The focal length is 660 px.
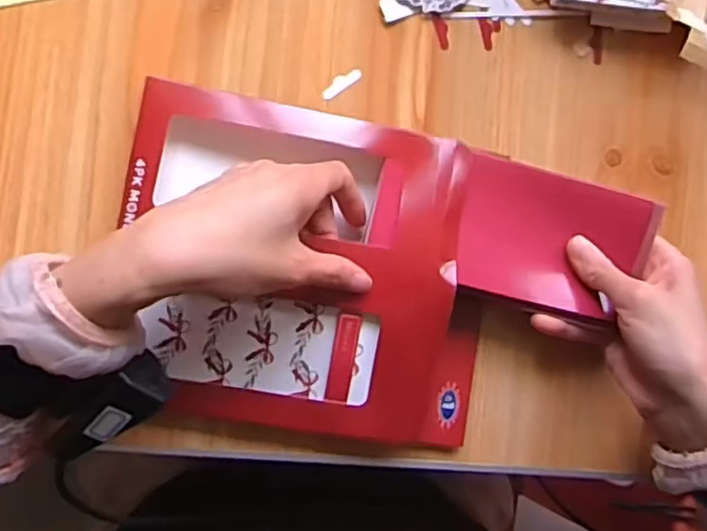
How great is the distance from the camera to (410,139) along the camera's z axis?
16.31 inches

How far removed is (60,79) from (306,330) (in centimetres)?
21.3

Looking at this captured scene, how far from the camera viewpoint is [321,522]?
0.520 metres

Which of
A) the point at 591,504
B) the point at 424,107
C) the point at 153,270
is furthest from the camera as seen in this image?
the point at 591,504

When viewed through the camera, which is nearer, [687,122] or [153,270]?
[153,270]

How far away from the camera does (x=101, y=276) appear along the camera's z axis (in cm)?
30.2

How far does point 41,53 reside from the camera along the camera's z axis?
15.74 inches

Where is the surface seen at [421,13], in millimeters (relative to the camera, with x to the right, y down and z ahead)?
(45, -168, 440)

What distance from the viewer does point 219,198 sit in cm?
33.0

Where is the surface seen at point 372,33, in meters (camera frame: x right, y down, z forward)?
(0.013, -0.153, 0.437)

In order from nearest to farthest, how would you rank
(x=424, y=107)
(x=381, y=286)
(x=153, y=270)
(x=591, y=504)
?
(x=153, y=270) < (x=381, y=286) < (x=424, y=107) < (x=591, y=504)

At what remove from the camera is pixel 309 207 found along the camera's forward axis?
1.157 ft

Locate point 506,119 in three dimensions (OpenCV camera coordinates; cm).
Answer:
(10.4, -10.0, 45.0)

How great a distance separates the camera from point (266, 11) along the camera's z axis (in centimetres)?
42.5

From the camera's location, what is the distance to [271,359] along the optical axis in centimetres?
39.8

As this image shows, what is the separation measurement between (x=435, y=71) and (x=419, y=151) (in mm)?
69

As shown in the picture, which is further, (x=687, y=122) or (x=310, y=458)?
(x=687, y=122)

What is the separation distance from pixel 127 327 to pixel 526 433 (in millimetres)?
269

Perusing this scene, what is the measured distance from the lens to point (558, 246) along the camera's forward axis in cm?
42.3

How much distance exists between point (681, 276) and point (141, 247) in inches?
12.39

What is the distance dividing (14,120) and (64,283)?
0.490 feet

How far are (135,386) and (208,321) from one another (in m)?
0.067
